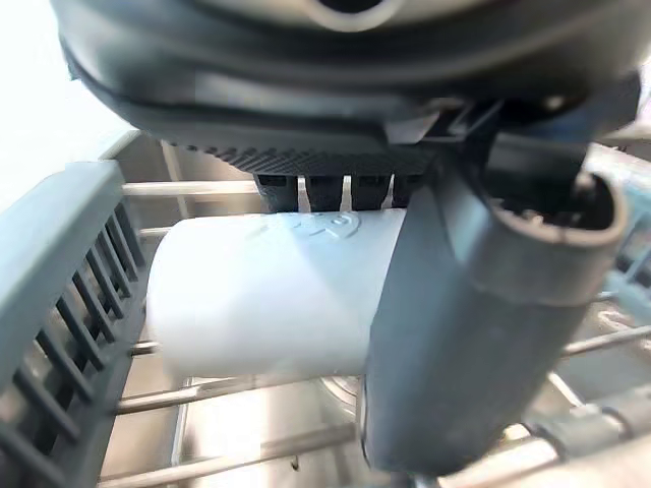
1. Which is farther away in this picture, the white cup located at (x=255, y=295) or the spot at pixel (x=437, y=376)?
the white cup located at (x=255, y=295)
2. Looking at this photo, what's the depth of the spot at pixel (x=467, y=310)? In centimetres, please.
roughly 5.0 cm
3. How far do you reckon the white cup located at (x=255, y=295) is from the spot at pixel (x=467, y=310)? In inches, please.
roughly 2.2 in
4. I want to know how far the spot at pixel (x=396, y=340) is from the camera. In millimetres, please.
roughly 65 mm
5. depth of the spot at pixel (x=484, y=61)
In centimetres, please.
roughly 4.1 cm
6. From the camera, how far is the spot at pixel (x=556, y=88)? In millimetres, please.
roughly 43 mm
